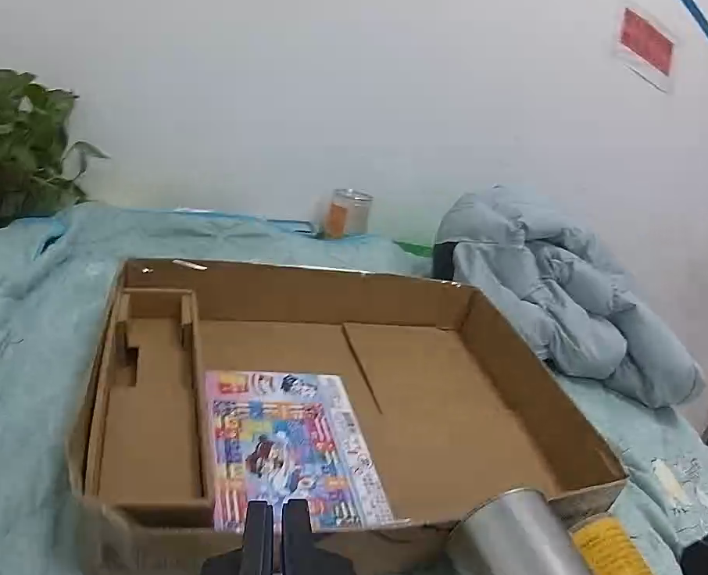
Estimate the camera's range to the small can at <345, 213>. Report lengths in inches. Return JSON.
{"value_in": 40.4}
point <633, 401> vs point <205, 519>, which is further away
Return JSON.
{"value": "point <633, 401>"}
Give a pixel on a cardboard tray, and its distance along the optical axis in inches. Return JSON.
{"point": [541, 380], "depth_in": 22.1}
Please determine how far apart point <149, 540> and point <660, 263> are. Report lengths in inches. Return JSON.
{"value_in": 73.6}
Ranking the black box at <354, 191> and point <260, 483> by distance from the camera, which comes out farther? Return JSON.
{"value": null}
